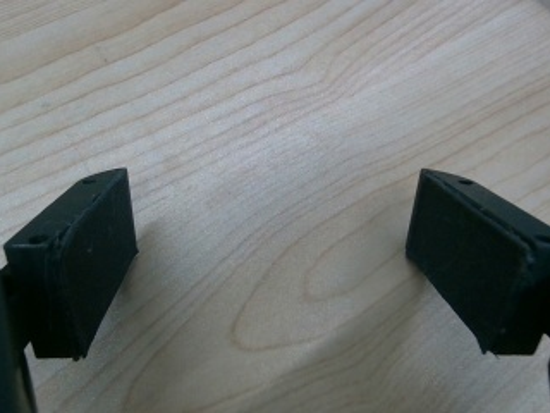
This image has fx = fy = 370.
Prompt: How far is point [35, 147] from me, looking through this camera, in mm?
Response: Its depth is about 107mm.

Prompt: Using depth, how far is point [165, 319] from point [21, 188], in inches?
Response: That's roughly 2in.

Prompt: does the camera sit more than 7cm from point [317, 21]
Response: Yes

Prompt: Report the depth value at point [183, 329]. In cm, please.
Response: I'd estimate 9cm.

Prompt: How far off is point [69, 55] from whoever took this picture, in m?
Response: About 0.12m.

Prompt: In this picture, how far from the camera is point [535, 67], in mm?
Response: That's 138mm.

